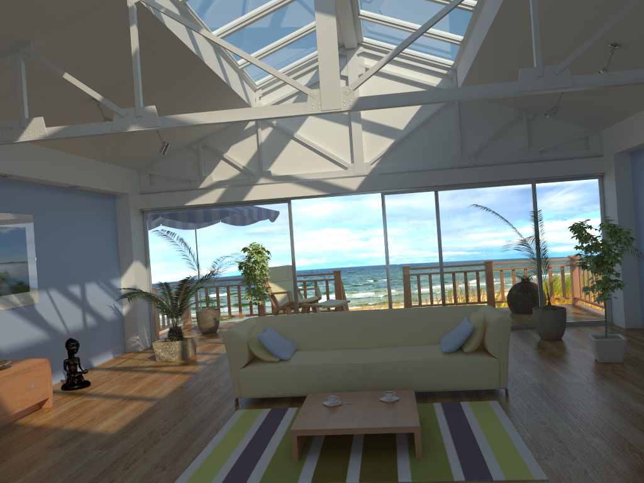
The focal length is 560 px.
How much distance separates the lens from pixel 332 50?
3.78 meters

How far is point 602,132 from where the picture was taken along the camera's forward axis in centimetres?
731

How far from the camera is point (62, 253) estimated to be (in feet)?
21.1

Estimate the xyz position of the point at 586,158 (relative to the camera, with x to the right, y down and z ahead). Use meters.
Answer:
(3.52, -1.11, 7.42)

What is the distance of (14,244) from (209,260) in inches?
113

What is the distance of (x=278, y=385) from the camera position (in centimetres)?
469

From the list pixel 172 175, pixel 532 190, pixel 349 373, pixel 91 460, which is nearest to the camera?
pixel 91 460

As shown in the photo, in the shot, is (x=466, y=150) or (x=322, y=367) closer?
(x=322, y=367)

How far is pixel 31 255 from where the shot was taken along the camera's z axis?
5.85 metres

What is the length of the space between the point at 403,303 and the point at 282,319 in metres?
2.69

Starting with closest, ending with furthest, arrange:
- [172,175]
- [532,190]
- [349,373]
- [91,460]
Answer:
[91,460]
[349,373]
[532,190]
[172,175]

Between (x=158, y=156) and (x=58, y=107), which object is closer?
(x=58, y=107)

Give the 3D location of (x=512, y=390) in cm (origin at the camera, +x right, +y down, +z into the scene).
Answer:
(161, 125, 469)

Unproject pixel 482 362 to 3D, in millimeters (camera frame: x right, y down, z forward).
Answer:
(1300, 980, 4512)

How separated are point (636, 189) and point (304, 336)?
4.59 metres

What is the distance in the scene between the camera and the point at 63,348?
6.30 meters

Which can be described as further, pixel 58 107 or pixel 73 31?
pixel 58 107

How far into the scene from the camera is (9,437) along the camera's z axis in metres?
4.36

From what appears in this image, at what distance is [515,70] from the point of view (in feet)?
20.1

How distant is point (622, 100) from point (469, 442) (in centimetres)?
439

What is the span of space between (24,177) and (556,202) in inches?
253

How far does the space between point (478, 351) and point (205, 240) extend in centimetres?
459

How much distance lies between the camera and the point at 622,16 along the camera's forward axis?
3567 millimetres
